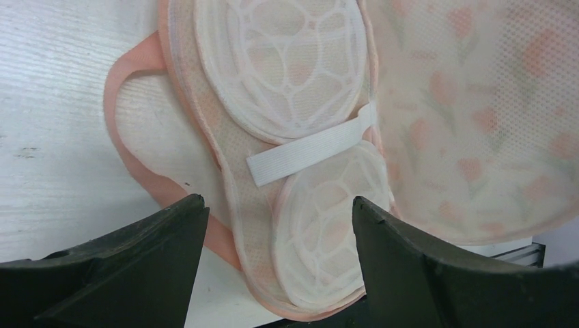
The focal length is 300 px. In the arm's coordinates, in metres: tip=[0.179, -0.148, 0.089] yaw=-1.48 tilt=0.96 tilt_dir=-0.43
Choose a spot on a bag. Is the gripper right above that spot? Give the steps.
Bag: at (330, 88)
Spot straight below the gripper: (225, 184)
Gap right in the image ≈ 0.093 m
Gap up in the image ≈ 0.074 m
Image right, in the arm's axes = (cos(yaw), sin(yaw)) = (cos(-1.48), sin(-1.48)) = (0.091, -0.996)
Image up, in the arm's axes = (-sin(yaw), cos(yaw)) = (0.996, 0.091)
Move = gap right × image right + gap up × image up = 0.093 × (0.091, -0.996) + 0.074 × (0.996, 0.091) = (0.082, -0.086) m
Goal = tip + move = (0.179, -0.148) + (0.082, -0.086) = (0.261, -0.234) m
Length of the move = √(0.082² + (-0.086)²) = 0.119 m
Lined up (within 0.02 m)? 0.119 ≥ 0.02, so no
